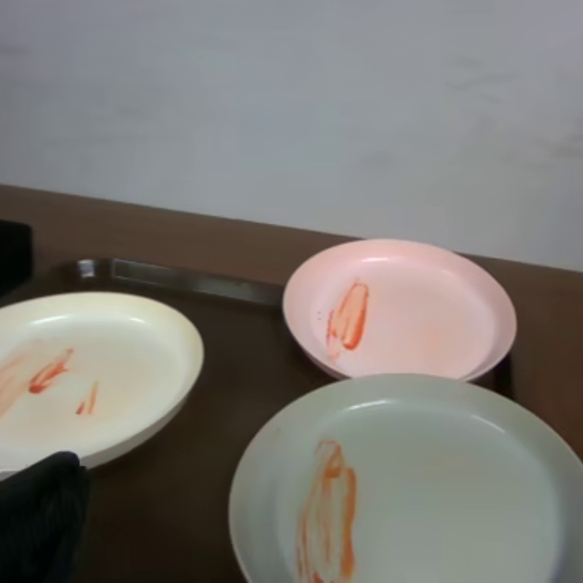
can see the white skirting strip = No
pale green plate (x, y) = x=413, y=496
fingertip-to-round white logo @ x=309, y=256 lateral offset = Round white logo not found
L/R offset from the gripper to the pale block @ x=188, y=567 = Not visible
